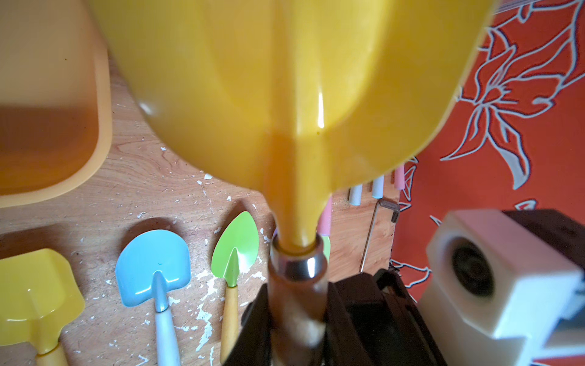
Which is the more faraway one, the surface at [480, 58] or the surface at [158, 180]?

surface at [480, 58]

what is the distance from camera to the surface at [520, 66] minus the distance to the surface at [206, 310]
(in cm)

16.7

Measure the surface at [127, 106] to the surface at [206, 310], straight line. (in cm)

27.3

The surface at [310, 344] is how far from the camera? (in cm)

7.0

